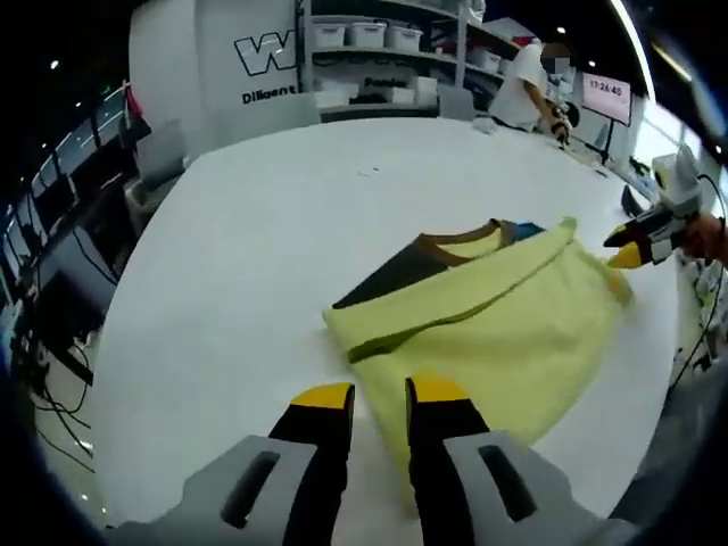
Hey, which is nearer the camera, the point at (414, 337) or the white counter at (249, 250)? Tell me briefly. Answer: Going with the point at (414, 337).
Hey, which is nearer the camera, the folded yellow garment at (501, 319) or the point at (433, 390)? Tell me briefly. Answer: Going with the point at (433, 390).
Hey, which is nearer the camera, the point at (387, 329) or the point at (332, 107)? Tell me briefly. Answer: Going with the point at (387, 329).
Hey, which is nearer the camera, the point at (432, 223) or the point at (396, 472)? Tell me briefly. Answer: Going with the point at (396, 472).
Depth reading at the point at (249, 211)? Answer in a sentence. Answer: The camera is 32.9 centimetres from the point at (249, 211).
